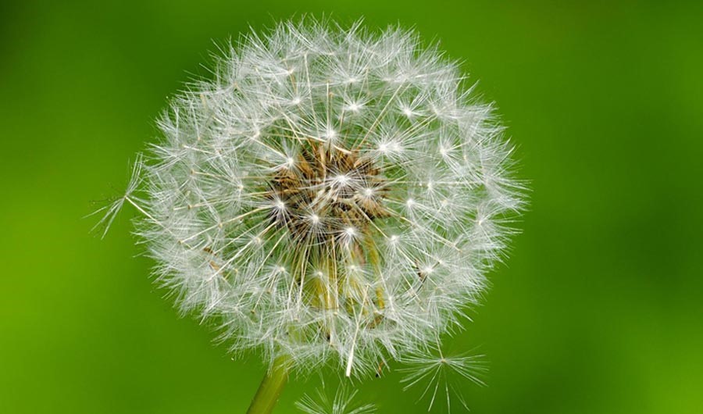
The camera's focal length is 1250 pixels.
Which is nearer in depth, the spherical seed globe or the dandelion seed located at <442, 376>? Answer: The spherical seed globe
What's the grasp width for the spherical seed globe? Use millimeters. Answer: 41 millimeters
How much is the width of the dandelion seed located at <442, 376>? Use millimeters. Answer: 10 millimeters
how far away is the dandelion seed located at <442, 376> from the spherical seed globe located at <328, 194>
Use millimeters. Answer: 37 millimeters
